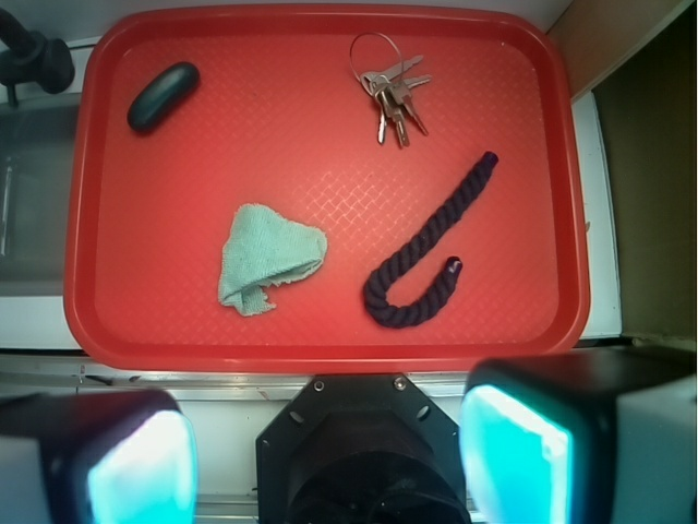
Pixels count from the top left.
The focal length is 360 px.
How much distance separates the camera from the red tray near [326, 326] in centimeters? Leave out the unit. Answer: 29.7
Tell me the distance from the viewpoint to the light green cloth near [268, 257]. Report lengths in centimeters. Leave out the unit. Answer: 28.4
Are the camera and point [289, 379] separated by more than 20 centimetres? Answer: yes
